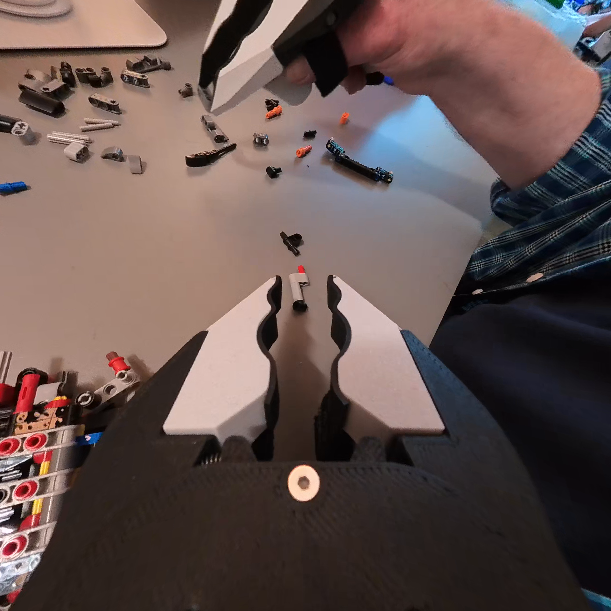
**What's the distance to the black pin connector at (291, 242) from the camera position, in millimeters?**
215

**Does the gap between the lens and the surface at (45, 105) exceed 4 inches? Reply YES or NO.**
YES.

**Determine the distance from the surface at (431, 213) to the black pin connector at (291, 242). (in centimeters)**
19.3

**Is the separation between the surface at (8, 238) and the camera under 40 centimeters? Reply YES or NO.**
YES.

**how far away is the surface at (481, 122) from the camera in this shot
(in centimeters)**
22.5

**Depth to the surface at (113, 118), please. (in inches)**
8.9

